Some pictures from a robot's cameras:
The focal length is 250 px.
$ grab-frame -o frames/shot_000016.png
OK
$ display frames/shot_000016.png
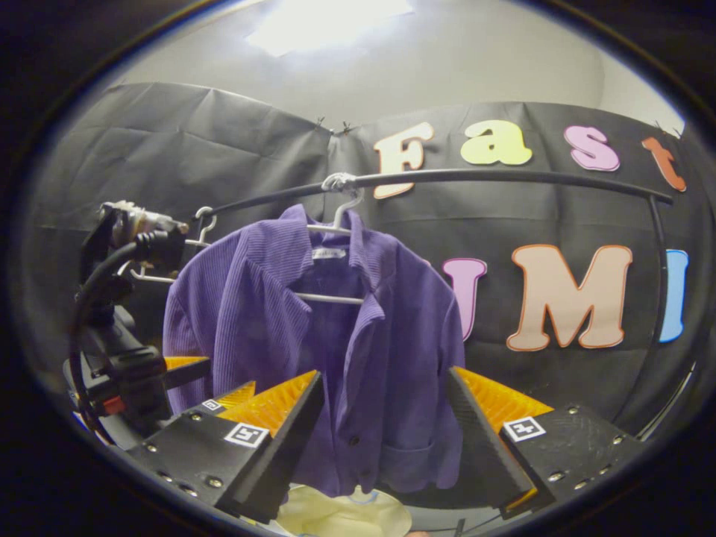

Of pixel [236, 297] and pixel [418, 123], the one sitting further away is pixel [418, 123].
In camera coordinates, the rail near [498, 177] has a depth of 24 cm.
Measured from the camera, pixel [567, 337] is 40 cm away.
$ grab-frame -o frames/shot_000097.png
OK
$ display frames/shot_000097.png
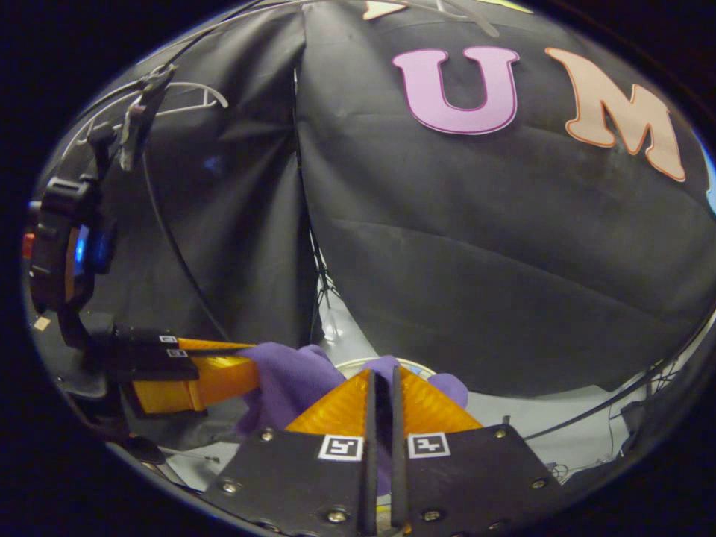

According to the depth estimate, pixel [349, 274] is 85 cm from the camera.
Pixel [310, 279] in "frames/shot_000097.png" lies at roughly 93 cm from the camera.
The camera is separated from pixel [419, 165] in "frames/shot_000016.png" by 76 cm.
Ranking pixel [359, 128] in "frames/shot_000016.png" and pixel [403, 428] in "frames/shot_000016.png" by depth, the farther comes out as pixel [359, 128] in "frames/shot_000016.png".
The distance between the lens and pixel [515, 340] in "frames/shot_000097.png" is 59 cm.
